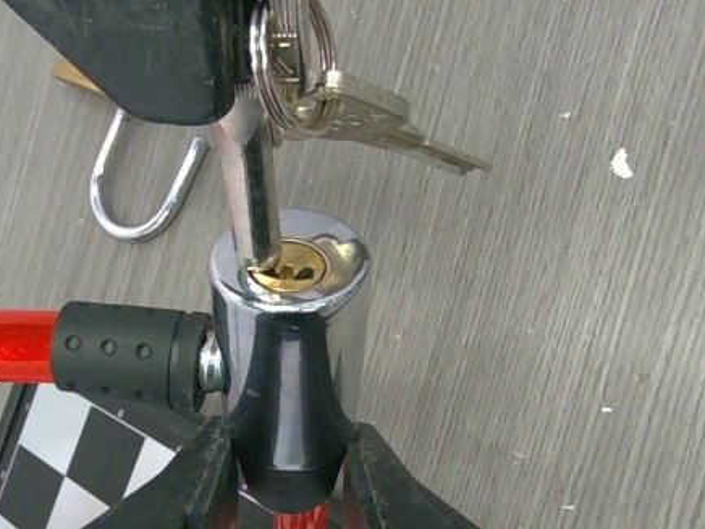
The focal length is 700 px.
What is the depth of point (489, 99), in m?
0.26
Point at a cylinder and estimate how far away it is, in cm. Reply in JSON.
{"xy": [291, 311], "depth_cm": 9.7}
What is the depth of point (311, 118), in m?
0.09
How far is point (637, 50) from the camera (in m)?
0.24
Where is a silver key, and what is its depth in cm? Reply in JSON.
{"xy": [372, 109], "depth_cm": 9.1}
